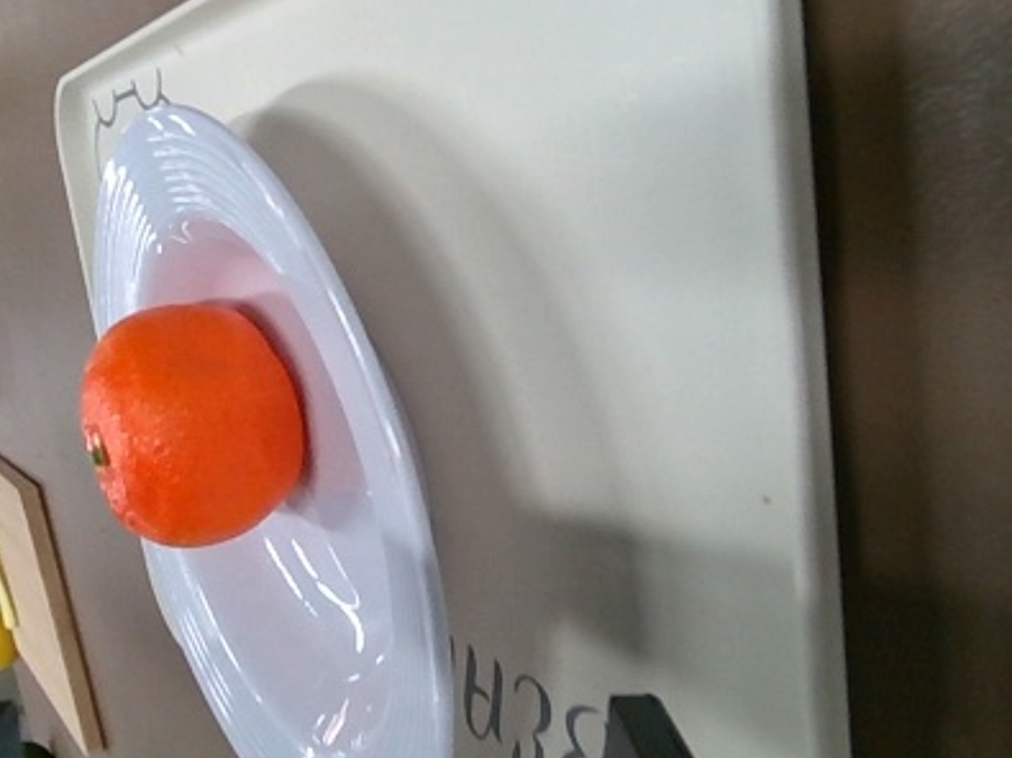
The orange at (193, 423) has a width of 7 centimeters.
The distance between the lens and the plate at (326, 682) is 32 centimeters.
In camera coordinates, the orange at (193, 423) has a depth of 28 centimeters.
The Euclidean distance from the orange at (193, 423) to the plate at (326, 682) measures 10 centimeters.
